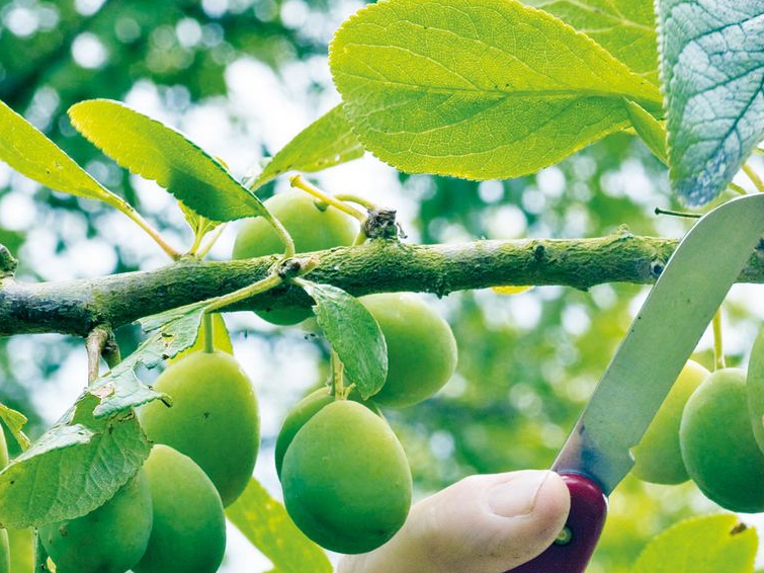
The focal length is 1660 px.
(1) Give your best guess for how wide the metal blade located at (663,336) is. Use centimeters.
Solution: 1.6
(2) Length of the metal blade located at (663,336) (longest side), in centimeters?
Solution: 7.8
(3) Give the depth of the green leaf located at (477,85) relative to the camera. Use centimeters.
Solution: 39.4
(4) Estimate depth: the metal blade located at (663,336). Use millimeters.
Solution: 395
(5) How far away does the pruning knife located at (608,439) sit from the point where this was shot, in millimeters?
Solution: 411
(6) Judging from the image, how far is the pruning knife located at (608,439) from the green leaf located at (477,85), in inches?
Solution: 3.6
